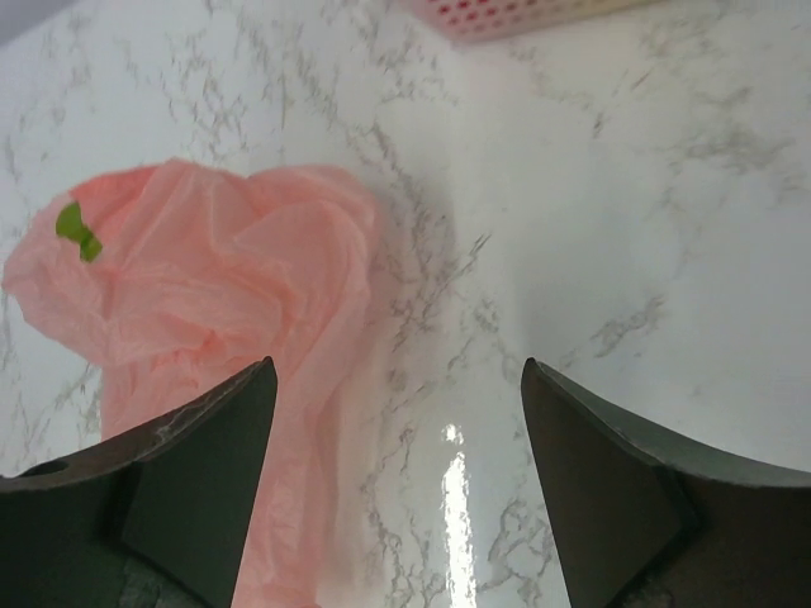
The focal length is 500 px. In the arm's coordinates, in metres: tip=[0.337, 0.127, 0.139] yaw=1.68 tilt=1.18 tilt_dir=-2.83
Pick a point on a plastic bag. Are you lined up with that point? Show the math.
Plastic bag: at (181, 272)
Going straight down, the gripper lands at: (501, 400)
Gap right in the picture ≈ -0.104 m
Gap up in the picture ≈ 0.050 m
Picture right, in the arm's axes = (cos(yaw), sin(yaw)) = (cos(1.68), sin(1.68)) = (-0.109, 0.994)
Picture up, in the arm's axes = (-sin(yaw), cos(yaw)) = (-0.994, -0.109)
Move = gap right × picture right + gap up × picture up = -0.104 × (-0.109, 0.994) + 0.050 × (-0.994, -0.109) = (-0.038, -0.109) m
New position = tip + move = (0.337, 0.127) + (-0.038, -0.109) = (0.299, 0.018) m
Distance to move = √((-0.038)² + (-0.109)²) = 0.115 m
Lined up (within 0.02 m)? 0.115 ≥ 0.02, so no
